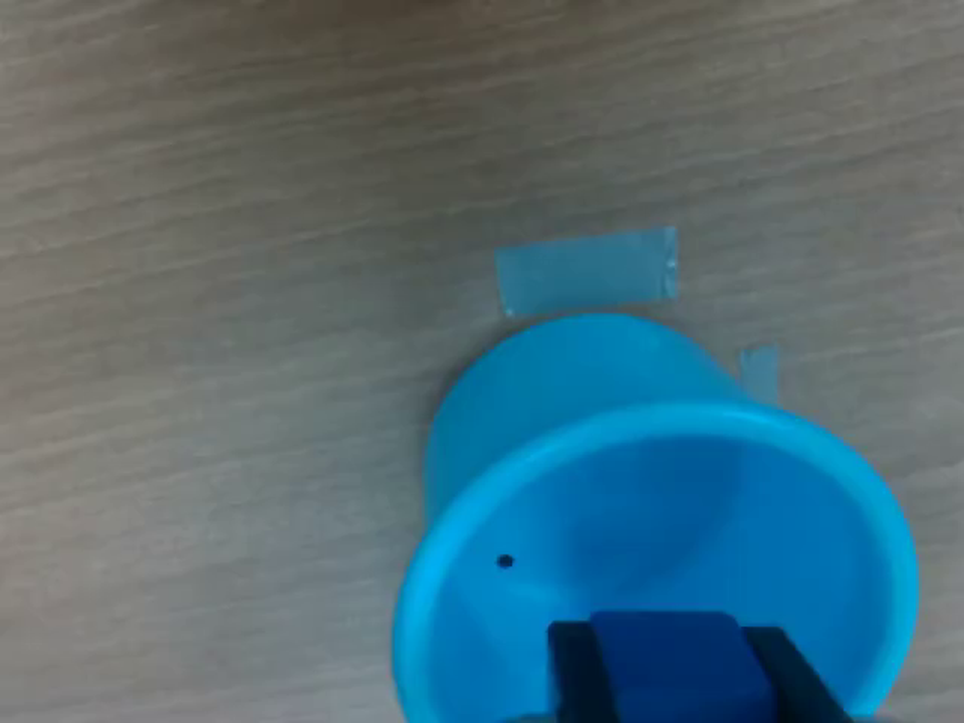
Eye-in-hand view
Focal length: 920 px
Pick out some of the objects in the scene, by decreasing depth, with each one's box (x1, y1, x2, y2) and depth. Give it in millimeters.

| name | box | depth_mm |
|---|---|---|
| light blue plastic cup | [393, 315, 917, 723] | 237 |
| blue tape strip | [740, 345, 779, 405] | 237 |
| blue tape strip | [496, 227, 678, 316] | 223 |

